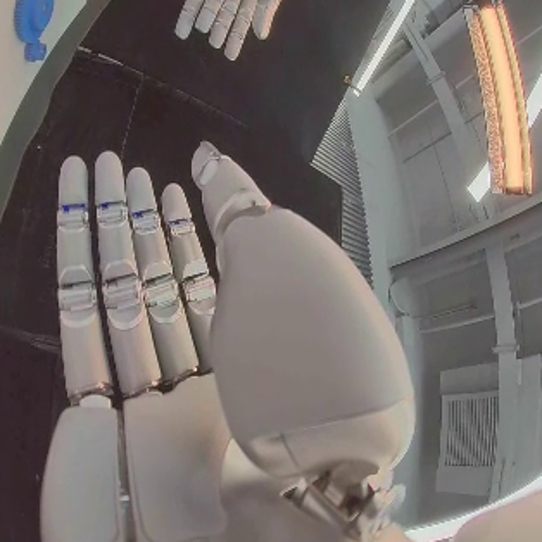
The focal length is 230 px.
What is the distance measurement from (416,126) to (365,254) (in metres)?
1.69

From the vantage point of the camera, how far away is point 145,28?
62.5 cm

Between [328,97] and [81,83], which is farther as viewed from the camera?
[328,97]

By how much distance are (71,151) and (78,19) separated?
51.7 cm

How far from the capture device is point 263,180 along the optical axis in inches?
39.64

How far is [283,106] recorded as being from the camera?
97.1cm

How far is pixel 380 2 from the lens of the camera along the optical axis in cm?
72.5

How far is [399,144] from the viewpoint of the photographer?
8.186ft

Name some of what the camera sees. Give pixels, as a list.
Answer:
- gear (31,7)

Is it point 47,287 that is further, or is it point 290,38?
point 290,38

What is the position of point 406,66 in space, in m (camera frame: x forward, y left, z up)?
(2.129, -1.708, 1.881)

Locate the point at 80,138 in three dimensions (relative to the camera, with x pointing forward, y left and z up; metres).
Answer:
(0.567, 0.642, 0.343)

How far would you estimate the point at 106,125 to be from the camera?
0.62 m

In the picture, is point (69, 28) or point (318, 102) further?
point (318, 102)

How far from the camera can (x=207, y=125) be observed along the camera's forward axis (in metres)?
0.87

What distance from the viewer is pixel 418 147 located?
7.634ft

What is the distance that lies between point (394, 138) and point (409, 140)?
0.21 meters

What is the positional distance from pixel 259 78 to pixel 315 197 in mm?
567
